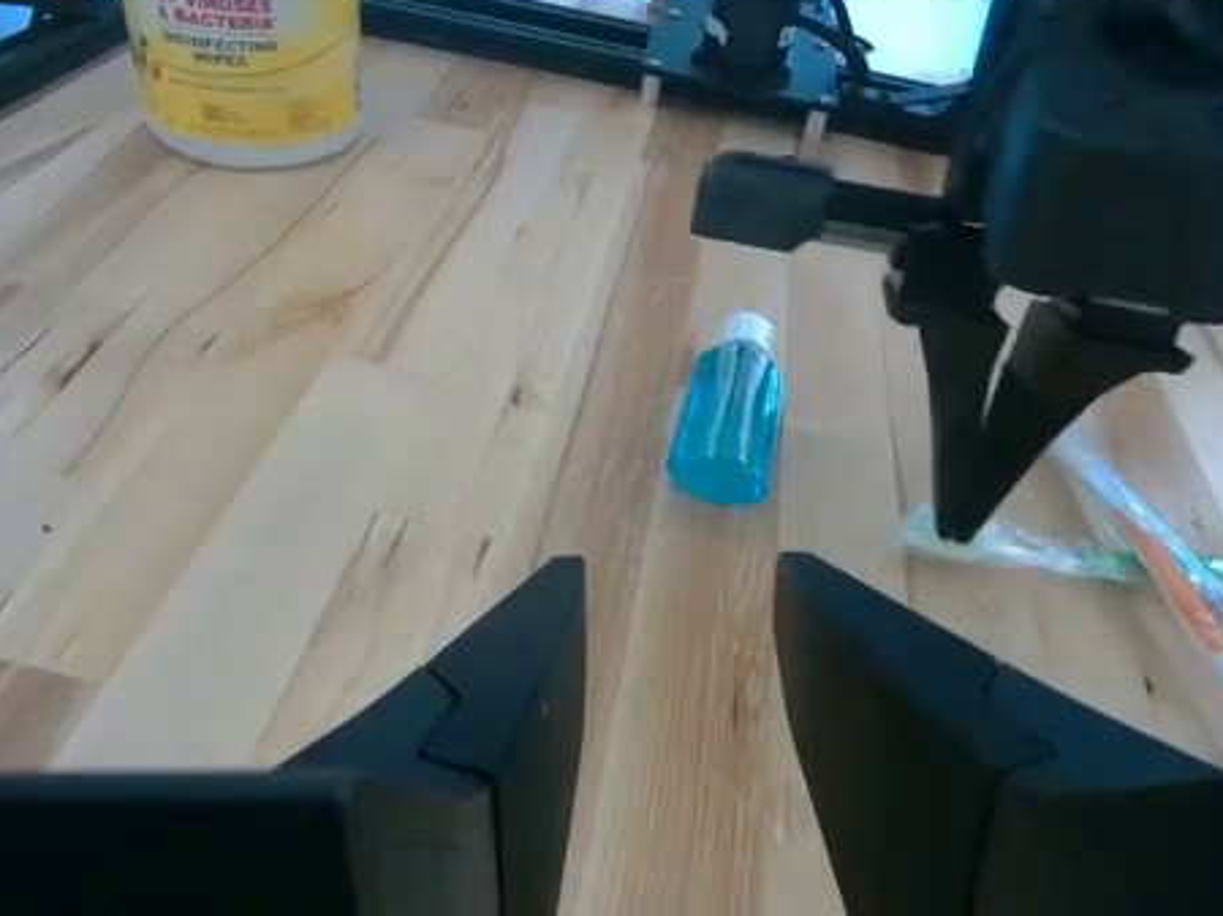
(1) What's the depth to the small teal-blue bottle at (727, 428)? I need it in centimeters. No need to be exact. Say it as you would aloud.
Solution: thirty-one centimetres
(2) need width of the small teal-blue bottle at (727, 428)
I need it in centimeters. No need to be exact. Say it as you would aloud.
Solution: four centimetres
